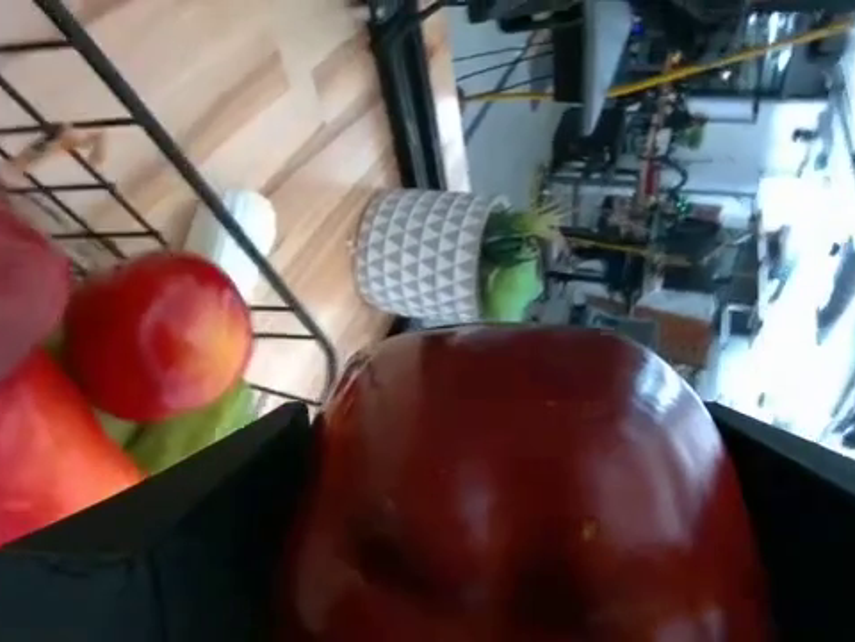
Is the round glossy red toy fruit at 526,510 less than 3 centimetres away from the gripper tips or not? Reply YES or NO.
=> NO
